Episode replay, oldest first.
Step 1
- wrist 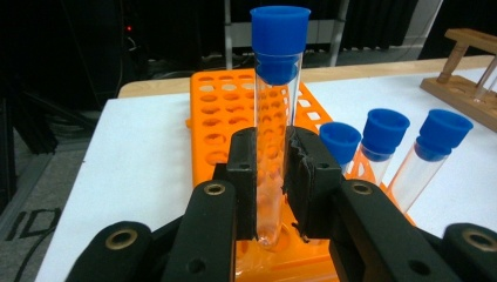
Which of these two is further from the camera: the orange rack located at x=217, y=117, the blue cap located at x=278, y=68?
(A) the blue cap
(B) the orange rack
(B)
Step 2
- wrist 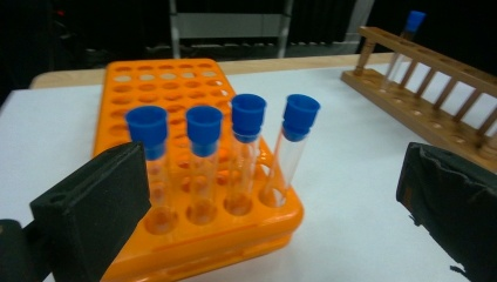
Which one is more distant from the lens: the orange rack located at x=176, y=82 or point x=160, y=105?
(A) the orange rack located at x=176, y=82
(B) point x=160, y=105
(A)
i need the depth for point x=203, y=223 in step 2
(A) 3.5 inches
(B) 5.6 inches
(B)
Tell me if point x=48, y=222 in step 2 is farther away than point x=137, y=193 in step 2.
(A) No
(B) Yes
(A)
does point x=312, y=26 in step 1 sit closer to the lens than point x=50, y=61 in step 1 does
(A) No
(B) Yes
(A)
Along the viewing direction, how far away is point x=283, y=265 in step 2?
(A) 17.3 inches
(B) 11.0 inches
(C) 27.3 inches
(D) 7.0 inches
(D)
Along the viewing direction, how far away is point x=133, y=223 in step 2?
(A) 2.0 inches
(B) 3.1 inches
(B)
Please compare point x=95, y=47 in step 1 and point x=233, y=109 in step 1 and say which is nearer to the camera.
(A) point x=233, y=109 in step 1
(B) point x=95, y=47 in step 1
(A)
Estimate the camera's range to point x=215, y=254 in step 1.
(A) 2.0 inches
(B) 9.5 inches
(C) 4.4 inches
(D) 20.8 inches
(A)
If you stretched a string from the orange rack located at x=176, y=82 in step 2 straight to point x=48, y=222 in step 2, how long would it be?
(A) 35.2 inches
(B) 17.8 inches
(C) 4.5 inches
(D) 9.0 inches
(D)
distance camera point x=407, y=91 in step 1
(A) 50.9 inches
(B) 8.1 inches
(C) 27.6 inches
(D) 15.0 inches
(D)
